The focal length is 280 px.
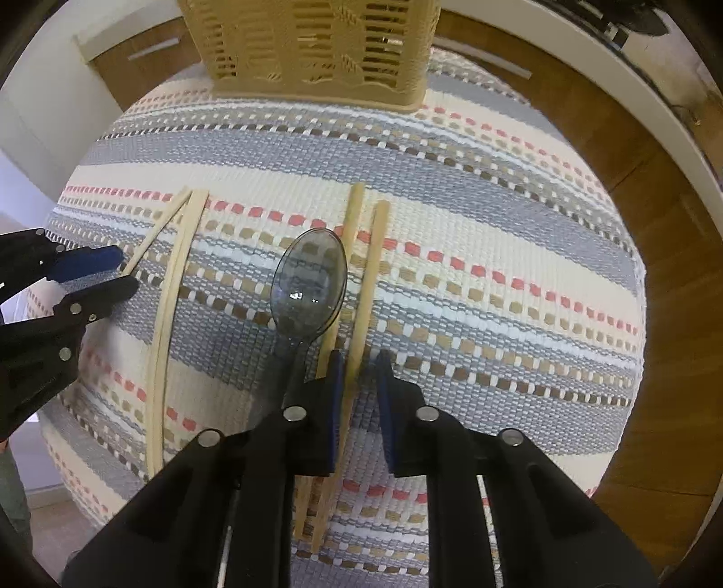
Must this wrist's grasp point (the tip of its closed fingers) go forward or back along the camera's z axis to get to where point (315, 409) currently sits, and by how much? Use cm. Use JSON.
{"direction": "back", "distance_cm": 4.8}

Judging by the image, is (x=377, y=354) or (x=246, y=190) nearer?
(x=377, y=354)

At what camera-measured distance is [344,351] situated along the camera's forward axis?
13.0 centimetres

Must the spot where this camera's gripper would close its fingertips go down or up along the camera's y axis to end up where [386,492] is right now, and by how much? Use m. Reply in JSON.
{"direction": "down", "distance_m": 0.063}

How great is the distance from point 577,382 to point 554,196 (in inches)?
5.12

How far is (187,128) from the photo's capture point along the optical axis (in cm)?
16.8

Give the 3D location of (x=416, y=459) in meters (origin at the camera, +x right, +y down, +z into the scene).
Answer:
(0.015, 0.044, 0.064)

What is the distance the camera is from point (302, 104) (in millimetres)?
173

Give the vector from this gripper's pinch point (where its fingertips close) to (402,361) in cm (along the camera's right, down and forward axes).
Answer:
(1.9, -0.4, 0.1)

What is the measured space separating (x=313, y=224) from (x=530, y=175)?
157mm

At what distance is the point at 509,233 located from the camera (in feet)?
0.489

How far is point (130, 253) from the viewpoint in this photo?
141mm

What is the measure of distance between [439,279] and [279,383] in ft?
0.316

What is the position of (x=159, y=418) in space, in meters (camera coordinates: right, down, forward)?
(-0.115, 0.071, 0.116)

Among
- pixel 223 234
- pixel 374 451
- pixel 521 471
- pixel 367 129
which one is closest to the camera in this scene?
pixel 521 471

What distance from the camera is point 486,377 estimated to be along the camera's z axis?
12.8 centimetres

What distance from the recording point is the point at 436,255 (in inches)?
5.63

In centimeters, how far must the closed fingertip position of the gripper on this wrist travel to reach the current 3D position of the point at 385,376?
3.0

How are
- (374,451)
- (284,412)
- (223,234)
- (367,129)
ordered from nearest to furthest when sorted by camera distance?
1. (284,412)
2. (374,451)
3. (223,234)
4. (367,129)

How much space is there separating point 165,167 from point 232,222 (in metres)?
0.095

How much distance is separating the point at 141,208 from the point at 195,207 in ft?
0.186

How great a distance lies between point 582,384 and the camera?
0.417 ft

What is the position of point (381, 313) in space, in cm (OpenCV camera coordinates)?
(1.0, 0.9, 13.6)

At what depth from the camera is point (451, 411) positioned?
12.4cm

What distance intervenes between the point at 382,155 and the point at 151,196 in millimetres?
168

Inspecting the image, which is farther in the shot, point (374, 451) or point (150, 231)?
point (150, 231)

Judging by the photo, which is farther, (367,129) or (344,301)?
(367,129)
